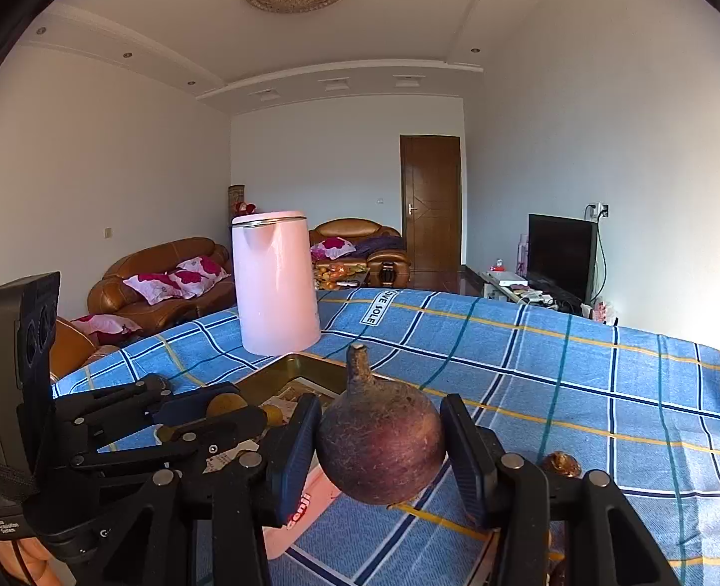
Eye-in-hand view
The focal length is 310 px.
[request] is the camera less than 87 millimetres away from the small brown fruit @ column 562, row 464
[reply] Nope
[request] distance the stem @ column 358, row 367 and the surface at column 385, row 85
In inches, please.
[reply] I get 176.8 inches.
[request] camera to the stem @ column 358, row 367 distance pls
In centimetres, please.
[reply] 10.6 centimetres.
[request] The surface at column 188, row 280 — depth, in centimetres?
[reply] I'd estimate 238.9 centimetres.
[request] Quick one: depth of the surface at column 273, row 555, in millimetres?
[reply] Approximately 143 millimetres.
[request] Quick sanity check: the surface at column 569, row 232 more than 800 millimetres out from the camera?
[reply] Yep
